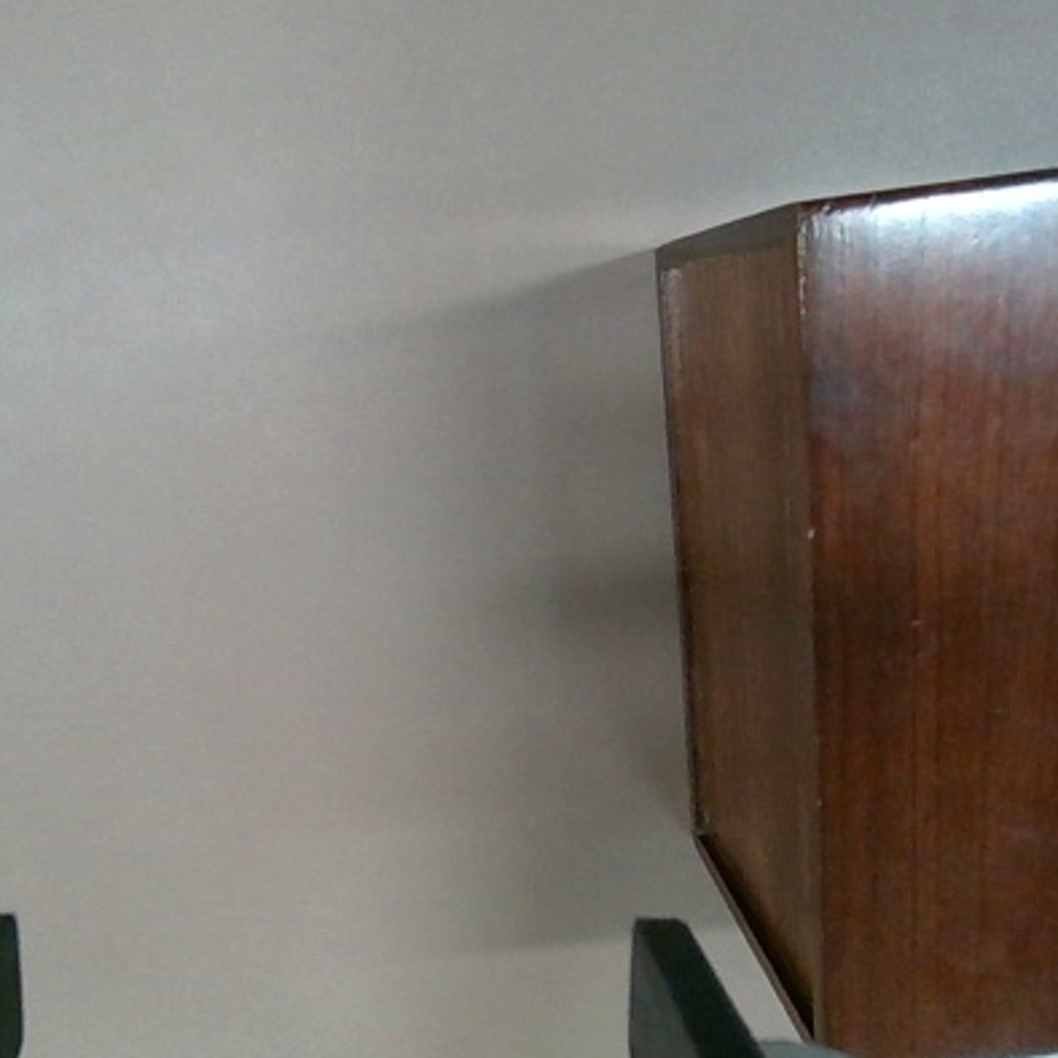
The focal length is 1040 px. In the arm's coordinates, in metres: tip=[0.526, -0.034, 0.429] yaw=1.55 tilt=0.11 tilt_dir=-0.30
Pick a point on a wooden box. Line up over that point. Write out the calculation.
Wooden box: pixel (957, 396)
Spot straight below the gripper: (395, 539)
Gap right in the picture: about 0.202 m
Gap up in the picture: about 0.081 m
Picture right, in the arm's axes = (cos(yaw), sin(yaw)) = (cos(1.55), sin(1.55)) = (0.021, 1.000)
Picture up, in the arm's axes = (-sin(yaw), cos(yaw)) = (-1.000, 0.021)
Move = gap right * picture right + gap up * picture up = 0.202 * (0.021, 1.000) + 0.081 * (-1.000, 0.021) = (-0.077, 0.204) m
Target = tip + move = (0.526, -0.034) + (-0.077, 0.204) = (0.449, 0.170) m
Length of the move = sqrt((-0.077)^2 + 0.204^2) = 0.218 m
Lined up before moving (within 0.02 m)? 0.218 >= 0.02, so no
